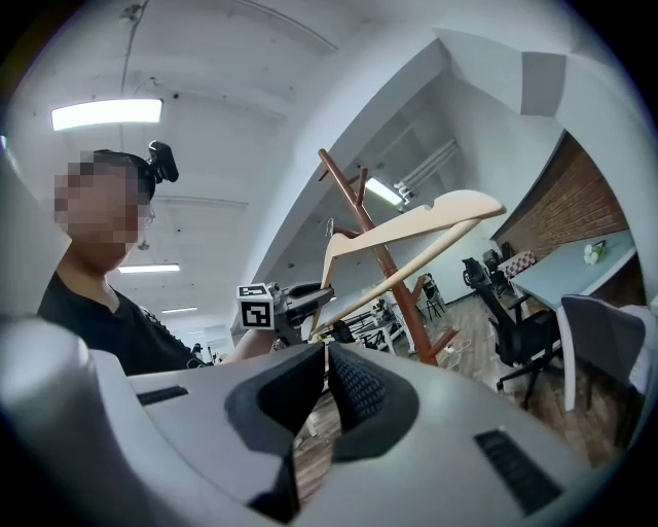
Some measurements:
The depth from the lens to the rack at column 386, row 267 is 0.3 m.
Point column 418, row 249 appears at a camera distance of 4.5 m.
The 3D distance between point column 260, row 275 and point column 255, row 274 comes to 0.1 m.
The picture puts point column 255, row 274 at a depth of 2.1 m.
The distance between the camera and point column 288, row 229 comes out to 1.5 m.
